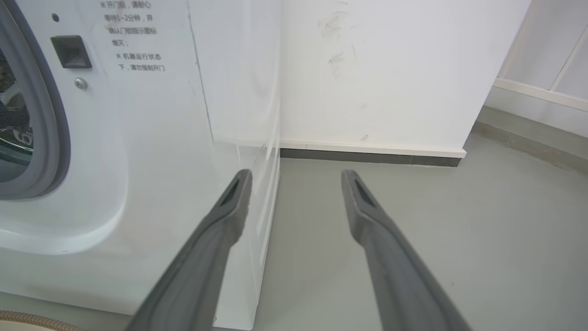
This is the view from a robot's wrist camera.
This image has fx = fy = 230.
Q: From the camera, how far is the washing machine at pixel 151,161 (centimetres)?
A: 18.3
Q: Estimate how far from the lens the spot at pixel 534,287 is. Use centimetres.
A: 49.7
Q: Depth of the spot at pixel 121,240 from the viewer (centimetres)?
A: 25.4
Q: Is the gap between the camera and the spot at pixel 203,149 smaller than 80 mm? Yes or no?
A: No
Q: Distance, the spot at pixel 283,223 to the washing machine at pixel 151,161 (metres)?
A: 0.510
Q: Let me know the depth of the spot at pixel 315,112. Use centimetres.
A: 80.0
